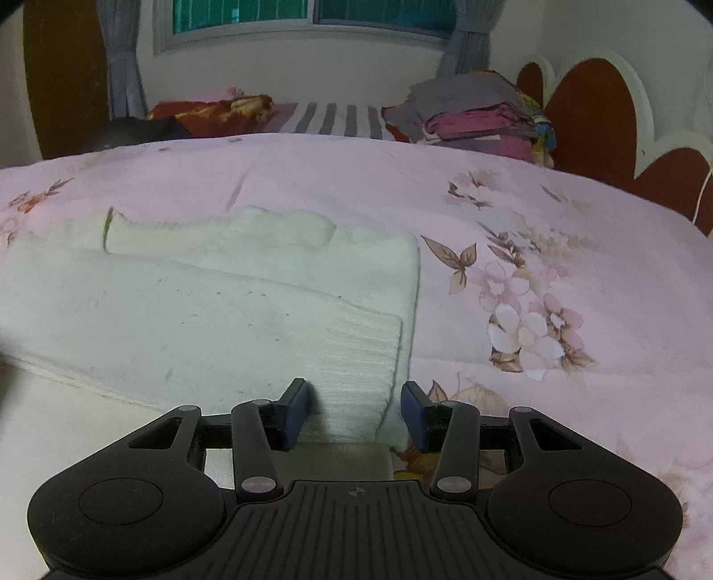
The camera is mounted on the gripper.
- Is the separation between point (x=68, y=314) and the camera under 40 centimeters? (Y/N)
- Y
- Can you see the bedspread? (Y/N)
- Y
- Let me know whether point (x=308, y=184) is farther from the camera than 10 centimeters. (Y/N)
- Y
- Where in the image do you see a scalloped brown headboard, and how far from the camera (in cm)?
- (x=589, y=126), 89.0 centimeters
